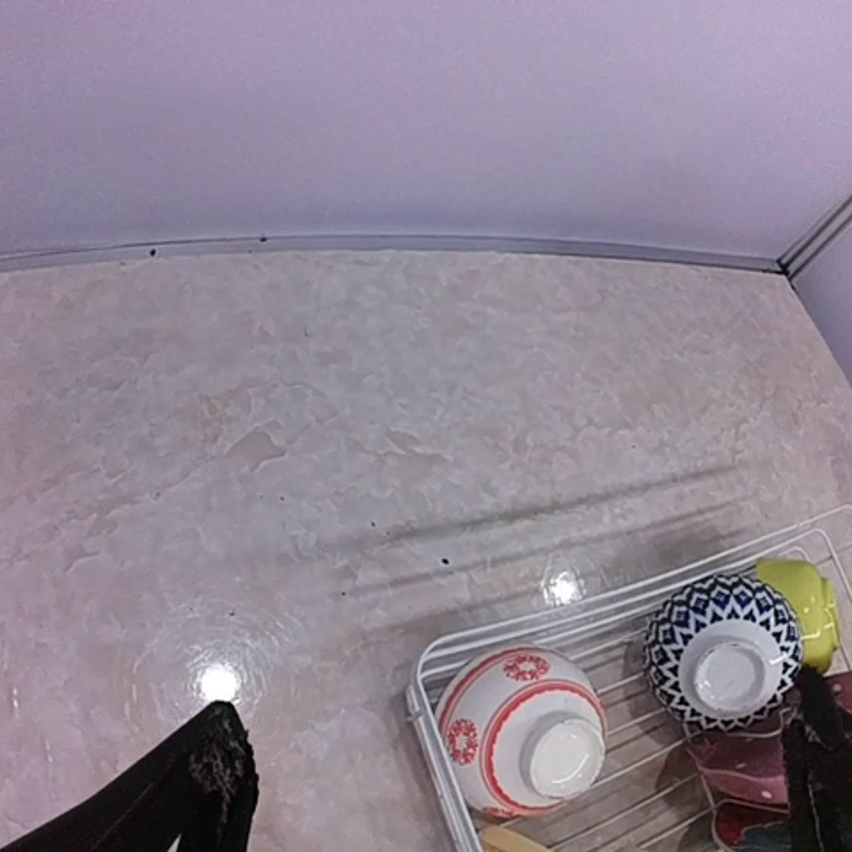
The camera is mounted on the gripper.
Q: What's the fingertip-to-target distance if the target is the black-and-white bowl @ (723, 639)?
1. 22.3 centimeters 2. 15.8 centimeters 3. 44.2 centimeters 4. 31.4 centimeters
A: 4
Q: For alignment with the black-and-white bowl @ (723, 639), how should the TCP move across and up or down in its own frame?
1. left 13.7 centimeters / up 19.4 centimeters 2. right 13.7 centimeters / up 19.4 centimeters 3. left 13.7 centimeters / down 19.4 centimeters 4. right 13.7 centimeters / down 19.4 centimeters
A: 4
